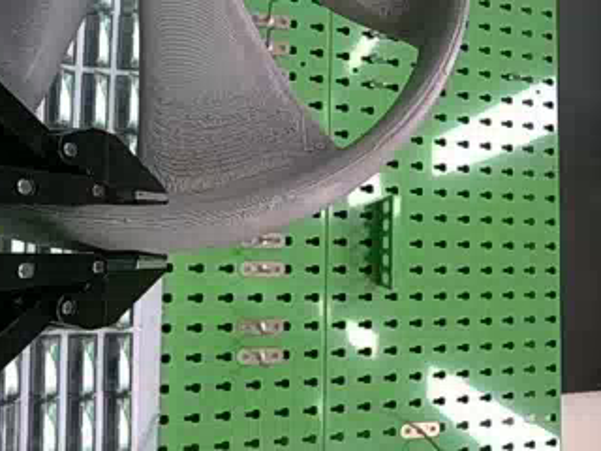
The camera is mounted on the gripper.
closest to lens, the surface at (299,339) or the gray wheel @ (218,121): The gray wheel @ (218,121)
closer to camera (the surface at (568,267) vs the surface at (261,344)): The surface at (261,344)
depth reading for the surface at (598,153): 0.906 meters
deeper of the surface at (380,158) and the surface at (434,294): The surface at (434,294)
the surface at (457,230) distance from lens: 0.770 meters
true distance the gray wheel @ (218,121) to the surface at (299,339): 0.613 meters
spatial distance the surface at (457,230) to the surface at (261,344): 0.425 meters
